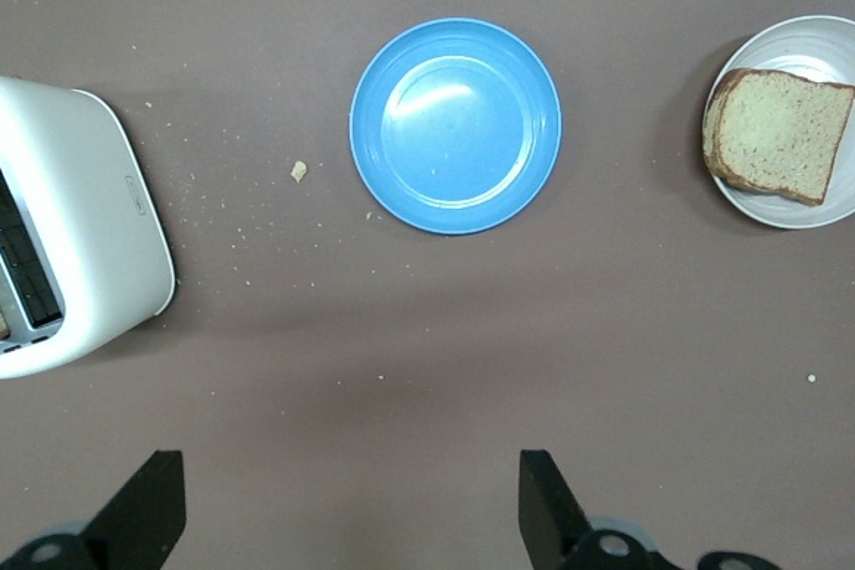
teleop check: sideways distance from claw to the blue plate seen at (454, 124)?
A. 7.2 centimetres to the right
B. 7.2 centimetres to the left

A

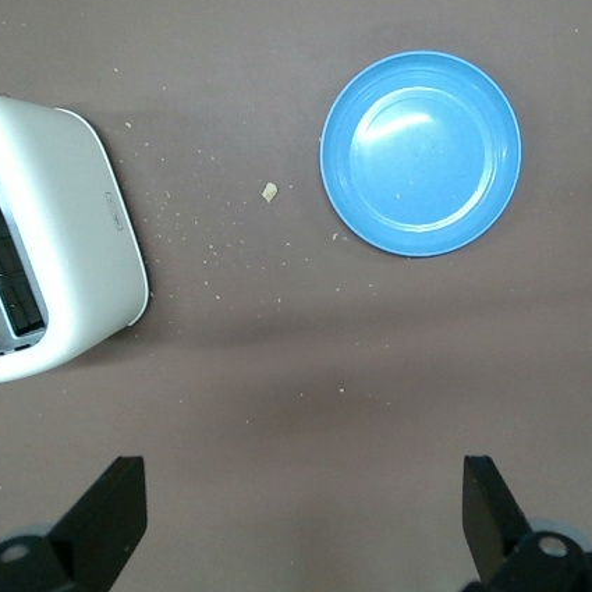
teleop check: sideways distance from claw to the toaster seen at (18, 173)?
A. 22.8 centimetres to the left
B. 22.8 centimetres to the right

A

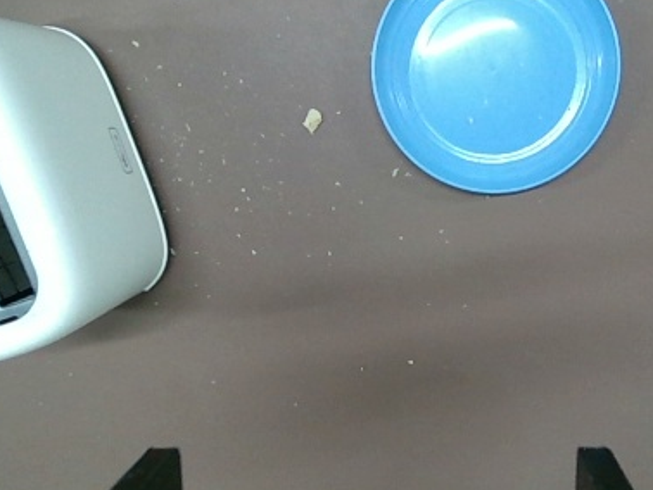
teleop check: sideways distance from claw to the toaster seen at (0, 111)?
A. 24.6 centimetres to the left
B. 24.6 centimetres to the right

A

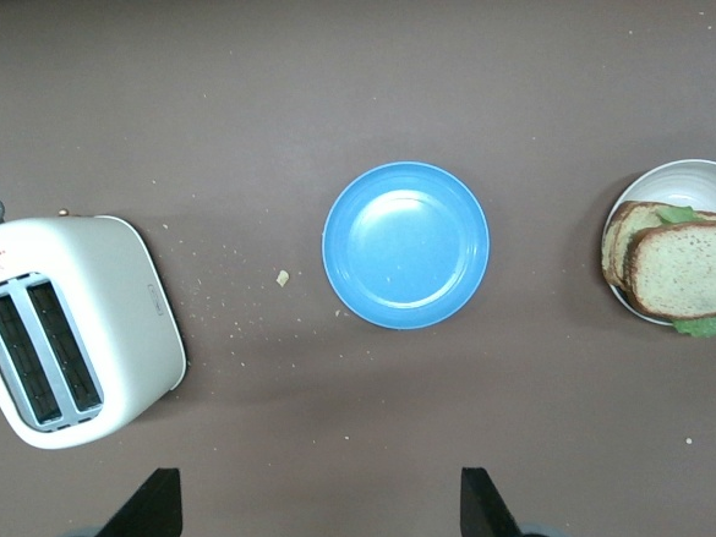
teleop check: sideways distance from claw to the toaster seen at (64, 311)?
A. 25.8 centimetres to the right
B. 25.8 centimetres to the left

B

